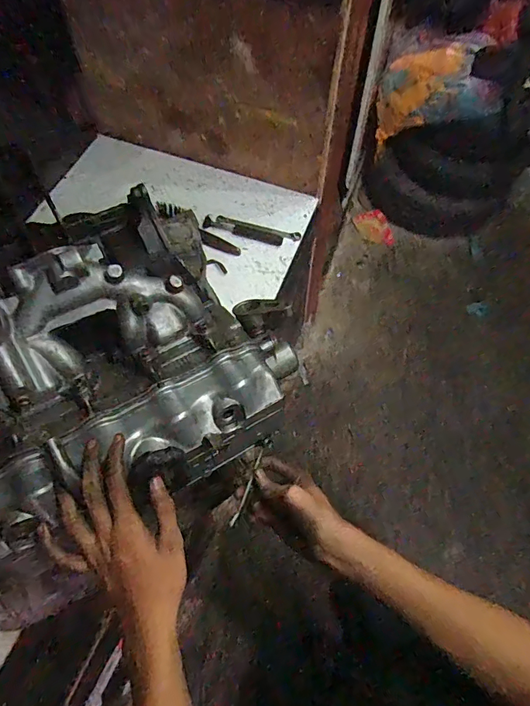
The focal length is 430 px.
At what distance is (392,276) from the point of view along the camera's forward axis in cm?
166.0

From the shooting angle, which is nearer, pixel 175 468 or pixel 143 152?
pixel 175 468

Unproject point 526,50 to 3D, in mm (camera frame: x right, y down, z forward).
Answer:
(701, -812, 1146)

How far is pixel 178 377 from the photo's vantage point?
45.1 cm

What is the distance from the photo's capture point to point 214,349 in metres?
0.480

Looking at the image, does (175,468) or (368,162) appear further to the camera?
(368,162)

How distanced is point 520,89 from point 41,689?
67.79 inches

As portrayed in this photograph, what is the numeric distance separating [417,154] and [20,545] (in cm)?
163.7

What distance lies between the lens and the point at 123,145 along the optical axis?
100.8cm

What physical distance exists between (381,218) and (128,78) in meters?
1.181

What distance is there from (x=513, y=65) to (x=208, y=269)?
3.507 ft

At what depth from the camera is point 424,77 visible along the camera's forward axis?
1.328 metres

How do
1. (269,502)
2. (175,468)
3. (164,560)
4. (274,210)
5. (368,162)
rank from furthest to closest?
1. (368,162)
2. (274,210)
3. (269,502)
4. (175,468)
5. (164,560)

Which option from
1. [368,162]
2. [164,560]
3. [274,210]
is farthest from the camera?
[368,162]

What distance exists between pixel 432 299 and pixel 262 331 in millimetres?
1196

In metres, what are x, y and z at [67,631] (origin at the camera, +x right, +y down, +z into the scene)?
(-0.288, 0.407, 0.623)

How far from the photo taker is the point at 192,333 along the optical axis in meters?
0.477

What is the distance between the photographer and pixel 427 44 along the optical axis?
130.7 cm

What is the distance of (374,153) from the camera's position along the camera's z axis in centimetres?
162.8

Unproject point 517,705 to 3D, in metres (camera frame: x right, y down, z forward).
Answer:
(0.208, 0.290, 0.352)

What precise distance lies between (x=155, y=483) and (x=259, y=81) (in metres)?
0.742

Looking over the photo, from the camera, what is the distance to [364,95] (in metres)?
1.295

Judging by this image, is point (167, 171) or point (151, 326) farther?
point (167, 171)
